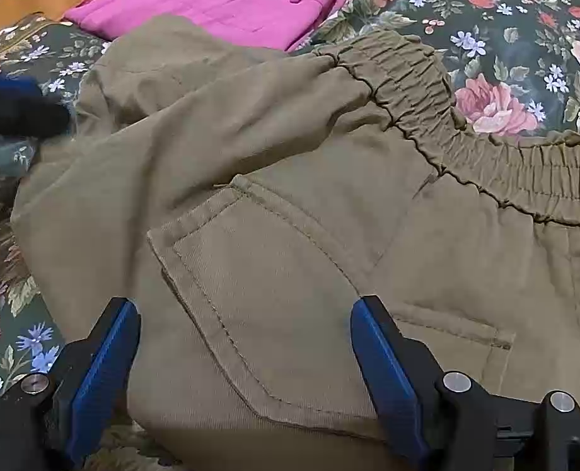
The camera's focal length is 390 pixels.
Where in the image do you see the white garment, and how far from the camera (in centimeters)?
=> not visible
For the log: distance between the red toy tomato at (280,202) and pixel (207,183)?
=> not visible
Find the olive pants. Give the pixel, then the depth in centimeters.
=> (316,197), 13.0 cm
